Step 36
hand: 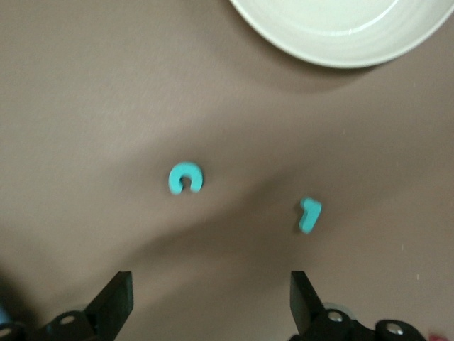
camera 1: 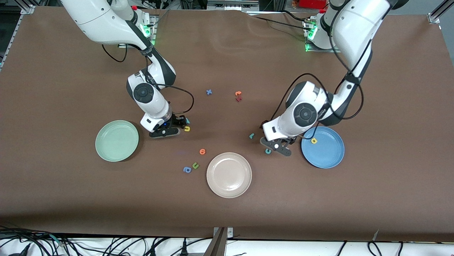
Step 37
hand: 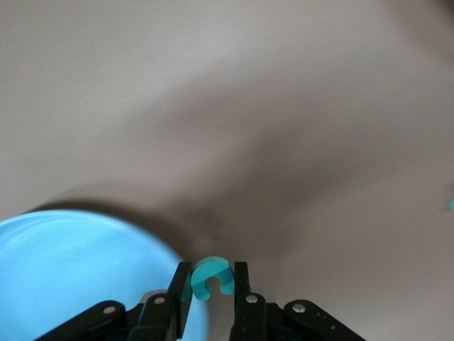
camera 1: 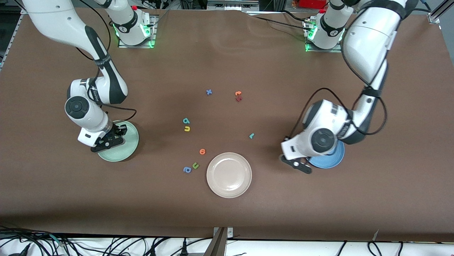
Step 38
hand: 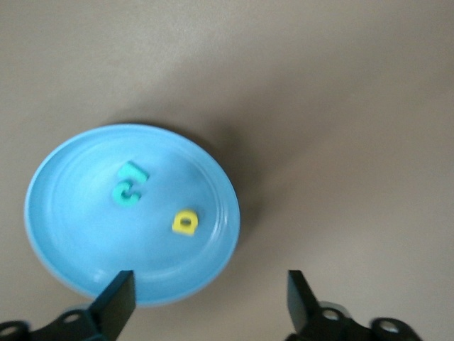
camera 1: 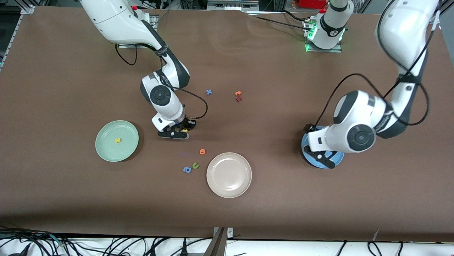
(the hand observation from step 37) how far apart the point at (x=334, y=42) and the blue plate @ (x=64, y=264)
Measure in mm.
265 mm
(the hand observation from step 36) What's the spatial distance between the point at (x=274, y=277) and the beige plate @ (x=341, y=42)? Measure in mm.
192 mm
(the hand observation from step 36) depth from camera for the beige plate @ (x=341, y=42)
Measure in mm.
201 mm
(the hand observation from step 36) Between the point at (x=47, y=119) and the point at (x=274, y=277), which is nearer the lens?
the point at (x=47, y=119)
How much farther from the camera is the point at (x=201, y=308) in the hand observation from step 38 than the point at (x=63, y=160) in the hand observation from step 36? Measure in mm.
143 mm
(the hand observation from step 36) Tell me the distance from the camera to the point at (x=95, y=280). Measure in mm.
212 mm
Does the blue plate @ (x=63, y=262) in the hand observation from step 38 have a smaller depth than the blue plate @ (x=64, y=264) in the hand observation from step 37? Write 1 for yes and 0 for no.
0
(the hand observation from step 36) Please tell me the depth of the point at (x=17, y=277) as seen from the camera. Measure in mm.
203 mm
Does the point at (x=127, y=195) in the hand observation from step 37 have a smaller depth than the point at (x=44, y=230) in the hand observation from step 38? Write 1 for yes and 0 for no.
1
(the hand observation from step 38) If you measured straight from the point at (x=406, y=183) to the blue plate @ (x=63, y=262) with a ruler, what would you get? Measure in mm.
384 mm
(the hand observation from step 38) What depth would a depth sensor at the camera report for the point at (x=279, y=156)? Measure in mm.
284 mm
